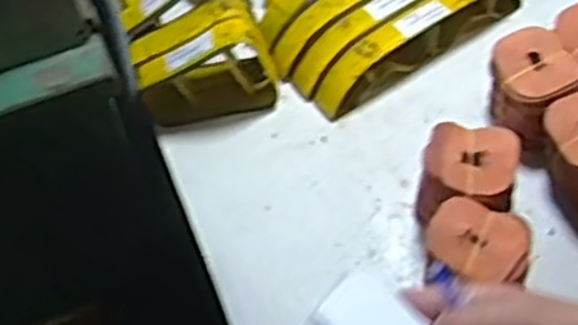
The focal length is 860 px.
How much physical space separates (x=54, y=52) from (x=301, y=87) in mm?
240

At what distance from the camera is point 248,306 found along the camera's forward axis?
71.5cm

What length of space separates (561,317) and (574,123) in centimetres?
26.6

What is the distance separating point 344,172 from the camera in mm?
778

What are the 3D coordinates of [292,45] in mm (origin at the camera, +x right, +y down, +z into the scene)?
(3, -111, 810)

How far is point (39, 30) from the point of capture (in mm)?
663

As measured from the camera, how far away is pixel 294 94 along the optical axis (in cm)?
82.4

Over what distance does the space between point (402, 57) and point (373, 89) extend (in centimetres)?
4.2

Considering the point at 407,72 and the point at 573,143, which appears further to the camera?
the point at 407,72

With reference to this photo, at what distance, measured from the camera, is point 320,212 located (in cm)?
75.5

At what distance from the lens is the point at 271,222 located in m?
0.75

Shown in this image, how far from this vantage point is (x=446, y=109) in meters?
0.80

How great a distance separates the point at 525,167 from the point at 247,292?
0.906 ft

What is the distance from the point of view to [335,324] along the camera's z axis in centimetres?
47.3

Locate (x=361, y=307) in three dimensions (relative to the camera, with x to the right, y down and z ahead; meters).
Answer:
(0.041, 0.082, 0.491)

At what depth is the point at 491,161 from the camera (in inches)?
26.86

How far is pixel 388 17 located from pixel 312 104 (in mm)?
109

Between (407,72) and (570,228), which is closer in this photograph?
(570,228)

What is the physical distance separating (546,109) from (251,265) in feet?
0.91

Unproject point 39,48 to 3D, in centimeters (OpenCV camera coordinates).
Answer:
(-19.5, -9.0, 67.8)
